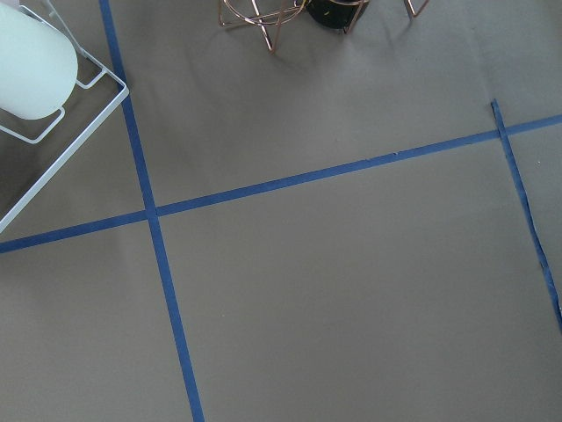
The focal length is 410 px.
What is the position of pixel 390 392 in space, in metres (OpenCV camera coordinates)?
(0.111, 0.183, 0.418)

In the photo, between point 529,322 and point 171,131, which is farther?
point 529,322

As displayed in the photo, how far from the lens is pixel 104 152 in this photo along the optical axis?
408 millimetres

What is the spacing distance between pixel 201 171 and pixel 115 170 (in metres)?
0.084

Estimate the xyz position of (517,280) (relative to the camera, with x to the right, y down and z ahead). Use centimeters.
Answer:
(26.2, 7.5, 45.2)

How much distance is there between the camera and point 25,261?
1.266ft

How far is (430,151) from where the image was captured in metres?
0.457

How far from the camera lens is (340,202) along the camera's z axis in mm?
435

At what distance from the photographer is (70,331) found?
0.384m

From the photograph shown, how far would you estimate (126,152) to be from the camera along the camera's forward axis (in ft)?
1.349

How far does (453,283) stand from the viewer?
44.1cm

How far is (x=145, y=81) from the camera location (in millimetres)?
422

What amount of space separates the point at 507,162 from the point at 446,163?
0.075m

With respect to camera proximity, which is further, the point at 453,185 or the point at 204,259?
the point at 453,185

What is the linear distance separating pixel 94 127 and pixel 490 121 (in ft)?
1.422

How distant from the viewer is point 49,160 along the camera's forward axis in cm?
39.9

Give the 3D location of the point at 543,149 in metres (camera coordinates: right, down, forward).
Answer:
(0.307, -0.075, 0.477)

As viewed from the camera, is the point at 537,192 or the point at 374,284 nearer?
the point at 374,284

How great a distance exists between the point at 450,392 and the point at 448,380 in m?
0.013

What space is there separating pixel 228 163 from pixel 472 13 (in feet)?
1.131

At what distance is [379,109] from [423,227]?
0.139m
